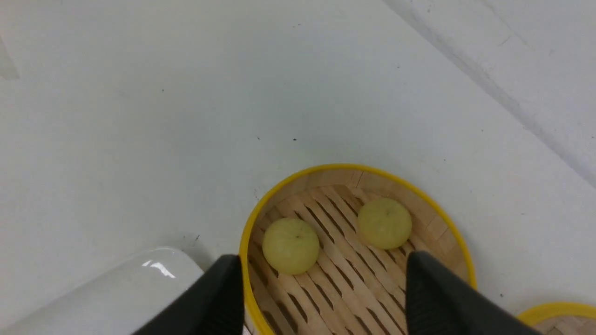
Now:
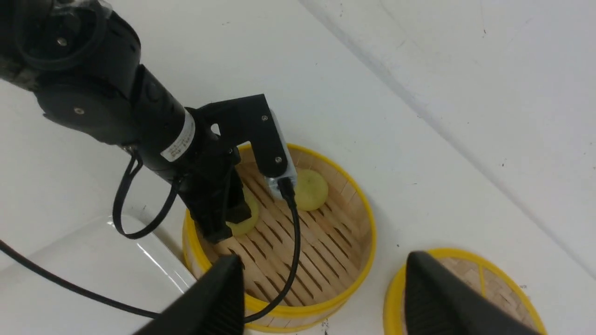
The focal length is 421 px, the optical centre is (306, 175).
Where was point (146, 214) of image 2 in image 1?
[200, 245]
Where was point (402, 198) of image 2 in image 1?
[507, 232]
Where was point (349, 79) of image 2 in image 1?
[437, 84]
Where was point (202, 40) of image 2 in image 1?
[271, 46]
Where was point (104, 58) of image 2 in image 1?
moved
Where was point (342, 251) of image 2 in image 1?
hidden
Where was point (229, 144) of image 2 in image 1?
moved
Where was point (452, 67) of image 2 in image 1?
[573, 68]
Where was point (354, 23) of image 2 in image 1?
[444, 19]
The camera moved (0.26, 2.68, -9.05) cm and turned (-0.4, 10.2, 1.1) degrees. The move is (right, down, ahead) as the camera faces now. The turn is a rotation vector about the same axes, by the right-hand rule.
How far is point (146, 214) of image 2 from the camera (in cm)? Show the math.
Match in image 1: (200, 245)
Lens distortion: small
Corrected for the turn = (200, 245) rotated by (0.4, -10.2, -1.1) degrees = (117, 249)
Parallax in y = 249 − 214 = 35 px
Pixels from centre = 249 − 175 = 74 px
Depth = (focal length × move down − pixels from centre × move ahead) / parallax = (421 × 2.68 − 74 × (-9.05)) / 35 = (1128.28 − (-669.7)) / 35 = 1797.98 / 35 = 51.4 cm
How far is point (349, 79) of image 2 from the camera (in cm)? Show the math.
Match in image 1: (437, 84)
Lens distortion: small
Corrected for the turn = (437, 84) rotated by (0.4, -10.2, -1.1) degrees = (357, 83)
Parallax in x = 357 − 349 = 8 px, too small to triangulate
Depth ≈ 78.8 cm
